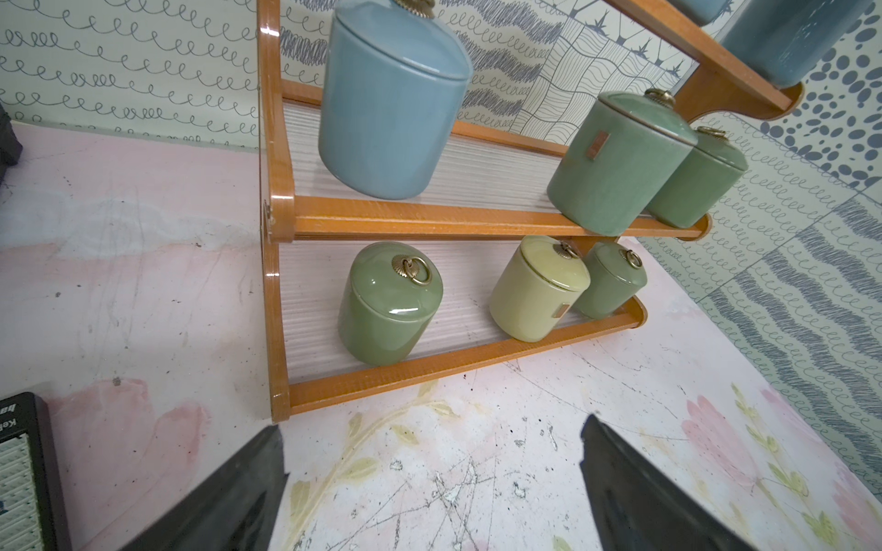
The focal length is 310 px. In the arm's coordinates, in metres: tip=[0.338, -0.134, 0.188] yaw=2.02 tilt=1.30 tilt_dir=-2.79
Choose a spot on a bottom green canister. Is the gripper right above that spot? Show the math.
Bottom green canister: at (613, 265)
Where the gripper would land: (347, 538)
Offset right in the image ≈ 0.259 m
Offset up in the image ≈ 0.244 m
Image right, in the arm's axes = (cos(yaw), sin(yaw)) = (cos(2.02), sin(2.02)) = (-0.434, 0.901)
Image up, in the arm's axes = (-sin(yaw), cos(yaw)) = (-0.901, -0.434)
Move = offset right × image right + offset up × image up = 0.259 × (-0.434, 0.901) + 0.244 × (-0.901, -0.434) = (-0.332, 0.127) m
Target = tip + move = (0.338, -0.134) + (-0.332, 0.127) = (0.006, -0.007) m
Length of the move = √((-0.332)² + 0.127²) = 0.355 m
Lined up (within 0.02 m)? 0.355 ≥ 0.02, so no
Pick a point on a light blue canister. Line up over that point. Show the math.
Light blue canister: at (399, 70)
Where the gripper would land: (347, 538)
Offset right in the image ≈ -0.038 m (measured parallel to the ground, though from here the point appears right of the landing spot)
Offset up in the image ≈ 0.122 m
Image right, in the arm's axes = (cos(yaw), sin(yaw)) = (cos(2.02), sin(2.02)) = (-0.434, 0.901)
Image up, in the arm's axes = (-sin(yaw), cos(yaw)) = (-0.901, -0.434)
Move = offset right × image right + offset up × image up = -0.038 × (-0.434, 0.901) + 0.122 × (-0.901, -0.434) = (-0.093, -0.087) m
Target = tip + move = (0.338, -0.134) + (-0.093, -0.087) = (0.245, -0.221) m
Length of the move = √((-0.093)² + (-0.087)²) = 0.127 m
Lined up already (within 0.02 m)? 0.127 ≥ 0.02, so no
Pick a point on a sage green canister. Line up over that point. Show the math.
Sage green canister: at (393, 291)
Where the gripper would land: (347, 538)
Offset right in the image ≈ -0.007 m (measured parallel to the ground, though from here the point appears right of the landing spot)
Offset up in the image ≈ 0.116 m
Image right, in the arm's axes = (cos(yaw), sin(yaw)) = (cos(2.02), sin(2.02)) = (-0.434, 0.901)
Image up, in the arm's axes = (-sin(yaw), cos(yaw)) = (-0.901, -0.434)
Move = offset right × image right + offset up × image up = -0.007 × (-0.434, 0.901) + 0.116 × (-0.901, -0.434) = (-0.101, -0.057) m
Target = tip + move = (0.338, -0.134) + (-0.101, -0.057) = (0.237, -0.191) m
Length of the move = √((-0.101)² + (-0.057)²) = 0.116 m
Lined up already (within 0.02 m)? 0.116 ≥ 0.02, so no
